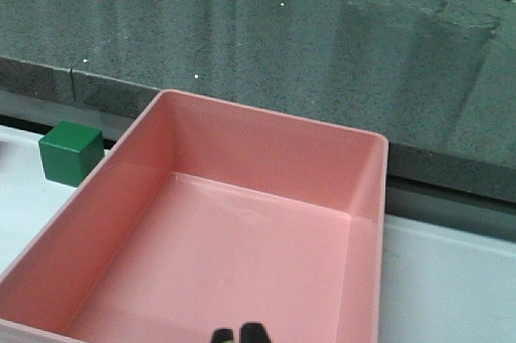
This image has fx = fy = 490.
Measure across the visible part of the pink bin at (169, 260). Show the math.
Real span ~ 25.1 cm
Endpoints: (21, 253), (380, 272)
Apparent span = sqrt((380 - 21)**2 + (272 - 253)**2) = 360 px
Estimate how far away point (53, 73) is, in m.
0.55
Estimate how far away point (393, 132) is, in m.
0.53
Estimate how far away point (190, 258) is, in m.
0.48
